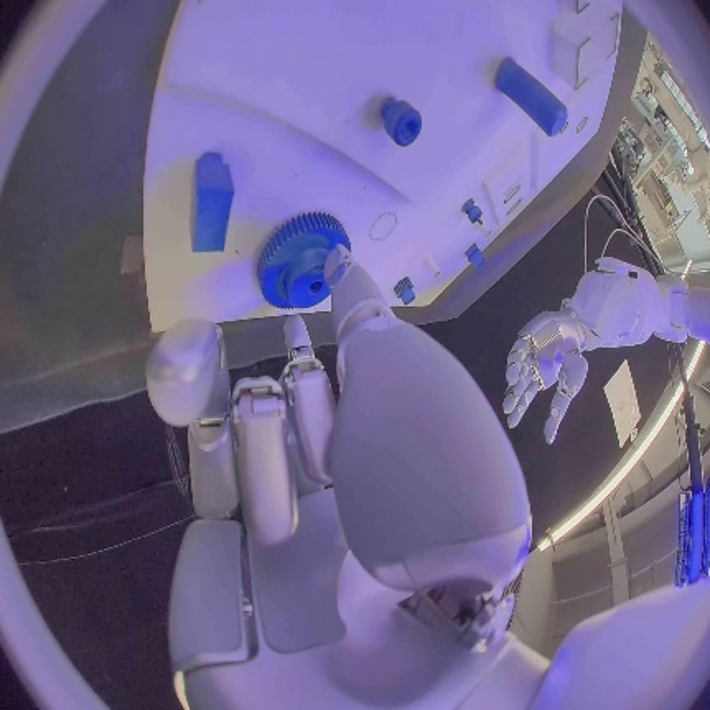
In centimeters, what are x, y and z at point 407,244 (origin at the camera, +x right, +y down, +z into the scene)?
(4.9, -8.2, 19.4)

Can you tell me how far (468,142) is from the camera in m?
0.100

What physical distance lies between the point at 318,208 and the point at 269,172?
0.119 ft

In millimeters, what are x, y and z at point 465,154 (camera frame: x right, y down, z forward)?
(69, -102, 108)

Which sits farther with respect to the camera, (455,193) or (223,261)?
(455,193)

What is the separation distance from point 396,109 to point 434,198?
0.273 feet

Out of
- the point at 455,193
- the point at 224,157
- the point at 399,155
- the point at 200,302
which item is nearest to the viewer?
the point at 224,157

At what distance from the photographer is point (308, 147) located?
82mm

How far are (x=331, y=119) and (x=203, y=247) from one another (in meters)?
0.061

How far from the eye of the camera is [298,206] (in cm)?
10.6

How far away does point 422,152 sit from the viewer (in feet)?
0.319

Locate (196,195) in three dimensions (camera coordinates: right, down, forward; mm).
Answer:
(-50, -40, 53)

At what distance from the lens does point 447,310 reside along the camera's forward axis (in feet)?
1.758

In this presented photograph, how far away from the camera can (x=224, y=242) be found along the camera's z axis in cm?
7.0

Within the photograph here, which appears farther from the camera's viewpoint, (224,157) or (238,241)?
(238,241)

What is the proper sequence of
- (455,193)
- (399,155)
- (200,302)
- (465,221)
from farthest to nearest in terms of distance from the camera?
1. (465,221)
2. (455,193)
3. (200,302)
4. (399,155)

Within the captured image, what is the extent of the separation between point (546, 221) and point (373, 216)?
1.746 ft

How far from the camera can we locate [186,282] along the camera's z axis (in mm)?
98

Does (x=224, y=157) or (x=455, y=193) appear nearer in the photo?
(x=224, y=157)

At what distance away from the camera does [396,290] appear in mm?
254

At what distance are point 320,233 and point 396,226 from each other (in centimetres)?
7.6

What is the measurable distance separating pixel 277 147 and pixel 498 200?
8.86 inches

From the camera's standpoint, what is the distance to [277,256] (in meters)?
0.109
